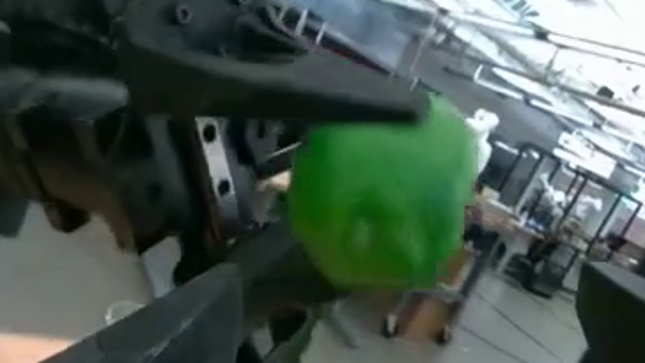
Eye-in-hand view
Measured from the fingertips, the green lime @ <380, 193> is 0.031m away.
